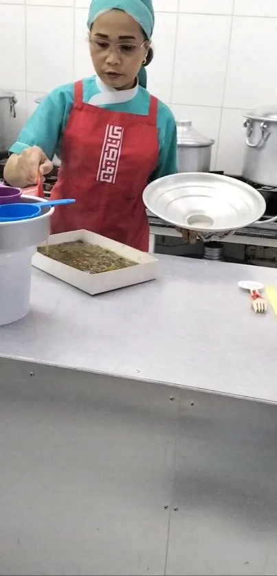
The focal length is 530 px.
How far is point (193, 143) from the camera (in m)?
1.681
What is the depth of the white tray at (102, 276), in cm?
93.9
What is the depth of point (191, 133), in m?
1.682
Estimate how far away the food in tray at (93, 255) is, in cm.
99.1
